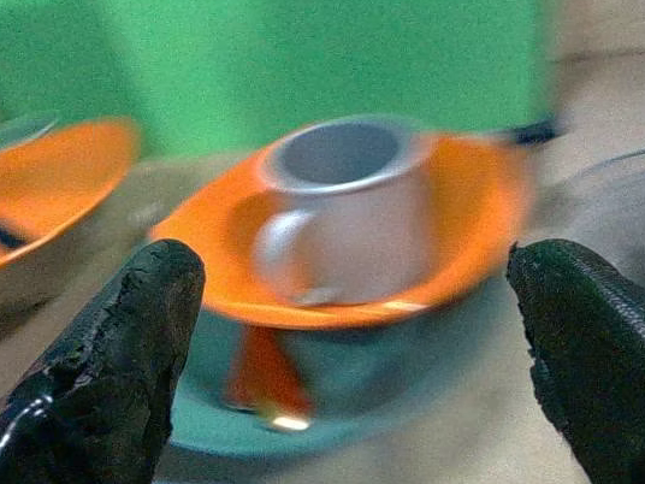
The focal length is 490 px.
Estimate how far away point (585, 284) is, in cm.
7.7
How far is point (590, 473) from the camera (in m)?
0.074
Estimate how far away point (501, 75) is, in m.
0.388
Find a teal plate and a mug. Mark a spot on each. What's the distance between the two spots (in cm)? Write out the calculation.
Teal plate: at (370, 377), depth ≈ 20.9 cm
Mug: at (349, 238), depth ≈ 22.0 cm
Difference across the image ≈ 5.9 cm
Depth difference = 22.0 - 20.9 = 1.1 cm
Distance = √(difference across the image² + depth difference²) = √(5.9² + 1.1²) = 6.0 cm
